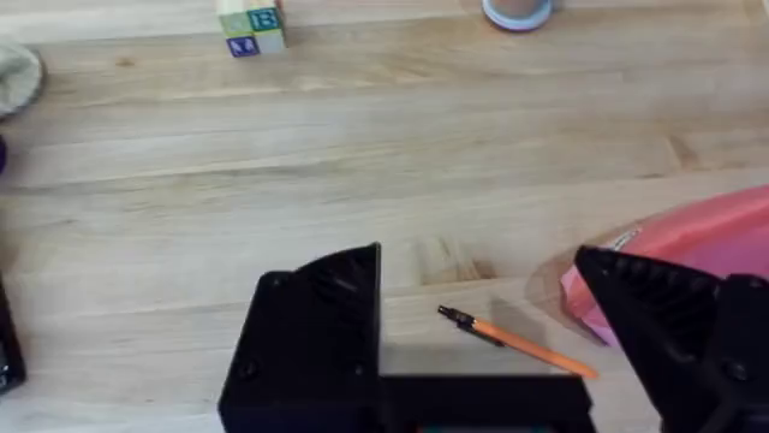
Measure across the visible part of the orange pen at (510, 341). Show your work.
Real span ≈ 14.5 cm
Edge pixels: (438, 310), (595, 378)
Apparent span = √((595 - 438)² + (378 - 310)²) = 171 px
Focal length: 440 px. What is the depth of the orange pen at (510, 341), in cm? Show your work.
Depth = focal length × real span / apparent span = 440 × 14.5 / 171 = 37.3 cm
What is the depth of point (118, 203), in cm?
43.9
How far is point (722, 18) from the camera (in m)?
0.518
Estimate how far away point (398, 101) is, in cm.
48.0
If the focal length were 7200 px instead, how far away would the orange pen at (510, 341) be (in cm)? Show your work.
Depth = focal length × real span / apparent span = 7200 × 14.5 / 171 = 610.5 cm
